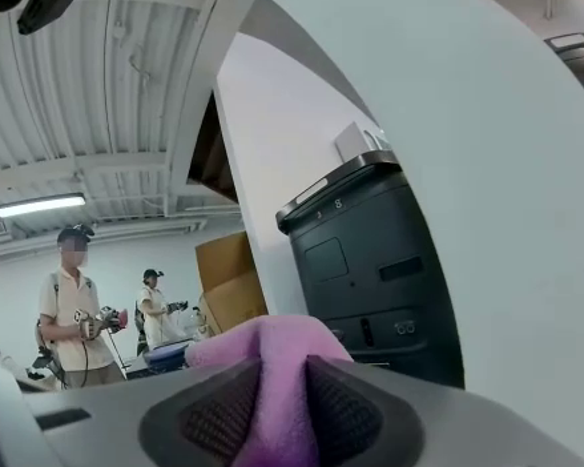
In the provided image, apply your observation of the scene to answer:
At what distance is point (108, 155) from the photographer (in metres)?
1.686

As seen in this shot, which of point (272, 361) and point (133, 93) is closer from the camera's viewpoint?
point (272, 361)

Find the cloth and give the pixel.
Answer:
[276, 430]

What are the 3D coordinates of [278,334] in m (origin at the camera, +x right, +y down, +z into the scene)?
(-0.007, 0.057, 0.105)

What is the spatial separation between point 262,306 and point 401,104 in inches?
41.52

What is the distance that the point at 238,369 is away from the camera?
0.263 ft

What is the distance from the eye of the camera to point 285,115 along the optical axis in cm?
154.1

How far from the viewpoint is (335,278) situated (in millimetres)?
620

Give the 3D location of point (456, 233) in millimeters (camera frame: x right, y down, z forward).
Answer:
(163, -4, 169)

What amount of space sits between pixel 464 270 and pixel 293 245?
2.107 ft

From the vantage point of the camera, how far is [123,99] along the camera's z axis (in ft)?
4.225

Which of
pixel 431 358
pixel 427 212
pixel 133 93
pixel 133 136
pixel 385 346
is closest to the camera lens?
pixel 427 212

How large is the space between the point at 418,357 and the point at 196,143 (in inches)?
93.89

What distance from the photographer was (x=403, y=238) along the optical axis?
0.492 m

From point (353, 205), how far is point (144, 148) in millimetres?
2433

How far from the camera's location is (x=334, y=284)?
62.2 cm

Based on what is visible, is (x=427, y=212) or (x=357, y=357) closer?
(x=427, y=212)

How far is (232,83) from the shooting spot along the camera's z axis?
135.8 centimetres
